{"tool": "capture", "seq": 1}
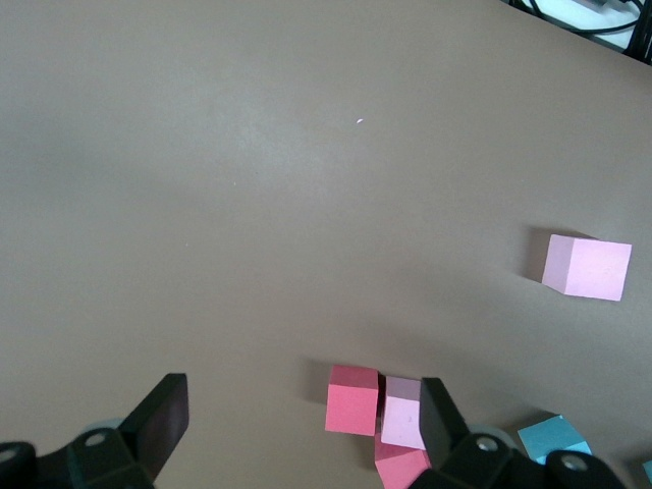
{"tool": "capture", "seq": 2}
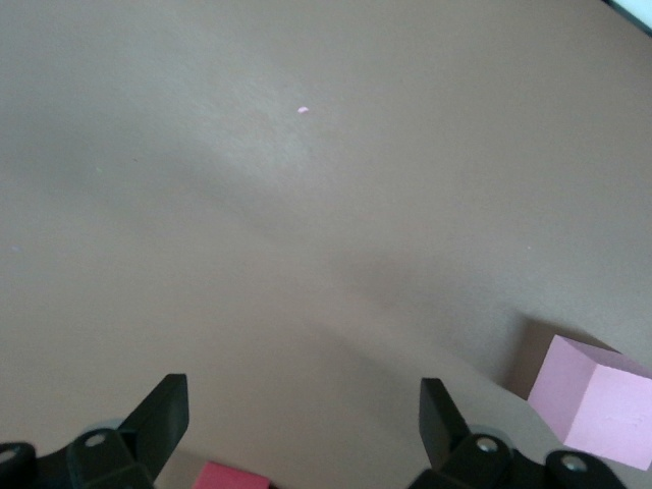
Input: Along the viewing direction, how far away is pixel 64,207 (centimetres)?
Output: approximately 34 cm
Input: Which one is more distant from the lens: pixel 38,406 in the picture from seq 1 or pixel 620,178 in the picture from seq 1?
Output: pixel 38,406 in the picture from seq 1
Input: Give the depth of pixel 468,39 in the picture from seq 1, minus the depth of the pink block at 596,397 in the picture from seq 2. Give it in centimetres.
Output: 21 cm
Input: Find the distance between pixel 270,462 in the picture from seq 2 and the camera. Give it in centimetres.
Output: approximately 35 cm
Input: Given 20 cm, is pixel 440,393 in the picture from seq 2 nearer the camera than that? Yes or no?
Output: yes
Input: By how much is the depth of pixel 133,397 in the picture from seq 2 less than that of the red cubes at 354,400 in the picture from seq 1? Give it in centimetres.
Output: 12 cm
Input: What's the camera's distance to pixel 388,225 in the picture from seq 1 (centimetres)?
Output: approximately 51 cm
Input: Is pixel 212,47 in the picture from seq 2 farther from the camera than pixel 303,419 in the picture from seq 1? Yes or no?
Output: no
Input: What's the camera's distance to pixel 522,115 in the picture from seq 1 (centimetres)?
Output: approximately 48 cm
